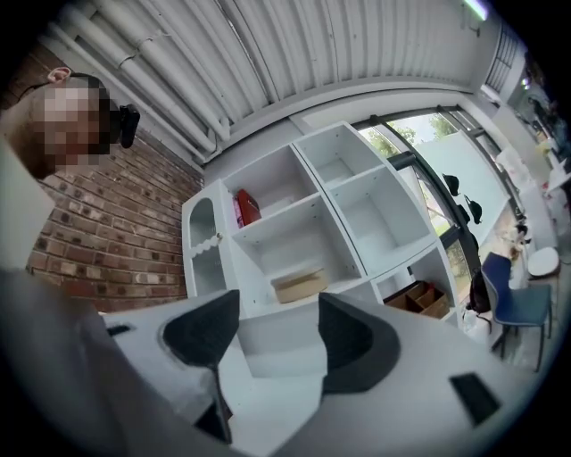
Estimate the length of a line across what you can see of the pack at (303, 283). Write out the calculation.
Real size ≈ 19.1 cm
Endpoints: (275, 294), (325, 275)
Apparent size = √((325 − 275)² + (294 − 275)²) = 53 px
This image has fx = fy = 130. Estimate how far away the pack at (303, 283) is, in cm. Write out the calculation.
Depth = focal length × real size ÷ apparent size = 130 × 19.1 ÷ 53 = 46.8 cm
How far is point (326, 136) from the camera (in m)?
0.578
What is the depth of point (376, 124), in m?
1.246
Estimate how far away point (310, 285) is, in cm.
43.3
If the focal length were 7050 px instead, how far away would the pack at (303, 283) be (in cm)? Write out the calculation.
Depth = focal length × real size ÷ apparent size = 7050 × 19.1 ÷ 53 = 2540.7 cm
